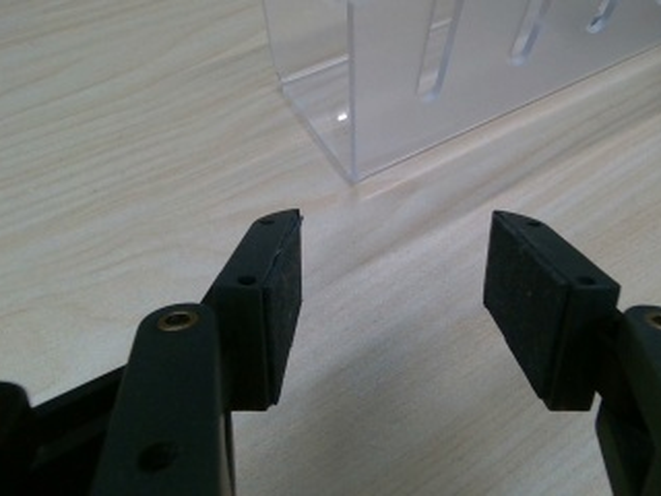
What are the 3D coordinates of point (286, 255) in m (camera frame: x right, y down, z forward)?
(-0.009, 0.001, 0.092)

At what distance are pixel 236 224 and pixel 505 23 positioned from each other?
11.0cm

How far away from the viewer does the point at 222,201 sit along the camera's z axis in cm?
16.5

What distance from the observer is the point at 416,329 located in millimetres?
134

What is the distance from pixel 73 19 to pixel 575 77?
0.24 m

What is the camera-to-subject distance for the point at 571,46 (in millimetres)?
163

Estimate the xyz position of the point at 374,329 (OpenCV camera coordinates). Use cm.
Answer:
(1.4, 2.5, 13.5)

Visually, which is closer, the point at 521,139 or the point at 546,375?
the point at 546,375

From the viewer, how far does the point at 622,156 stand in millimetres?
166

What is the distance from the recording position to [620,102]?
18.2 centimetres

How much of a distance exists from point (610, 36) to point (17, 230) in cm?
23.3

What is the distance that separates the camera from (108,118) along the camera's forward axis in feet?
0.63

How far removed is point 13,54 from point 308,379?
0.21 metres

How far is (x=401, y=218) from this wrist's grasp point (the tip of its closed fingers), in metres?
0.05

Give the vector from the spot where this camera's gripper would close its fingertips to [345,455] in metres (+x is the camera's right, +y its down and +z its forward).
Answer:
(-0.015, 0.053, 0.007)

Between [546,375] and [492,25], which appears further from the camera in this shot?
[492,25]

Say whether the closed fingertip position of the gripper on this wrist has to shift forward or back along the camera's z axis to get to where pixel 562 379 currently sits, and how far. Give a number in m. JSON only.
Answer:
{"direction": "back", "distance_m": 0.033}

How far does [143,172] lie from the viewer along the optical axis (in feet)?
0.57

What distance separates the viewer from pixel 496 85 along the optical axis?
160mm

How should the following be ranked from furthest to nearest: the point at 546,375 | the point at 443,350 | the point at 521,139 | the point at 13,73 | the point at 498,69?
the point at 13,73
the point at 521,139
the point at 498,69
the point at 443,350
the point at 546,375

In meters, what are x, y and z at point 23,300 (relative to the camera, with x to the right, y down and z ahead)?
(-0.096, 0.017, 0.148)

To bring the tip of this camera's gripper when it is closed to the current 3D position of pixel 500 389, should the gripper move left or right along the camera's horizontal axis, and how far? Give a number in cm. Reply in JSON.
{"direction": "right", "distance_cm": 2.9}

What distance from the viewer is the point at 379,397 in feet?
0.41

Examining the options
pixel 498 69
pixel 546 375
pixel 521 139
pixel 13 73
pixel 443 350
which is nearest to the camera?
pixel 546 375

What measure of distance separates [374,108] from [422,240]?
46 millimetres

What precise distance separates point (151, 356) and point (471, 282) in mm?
104

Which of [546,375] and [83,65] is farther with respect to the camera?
[83,65]
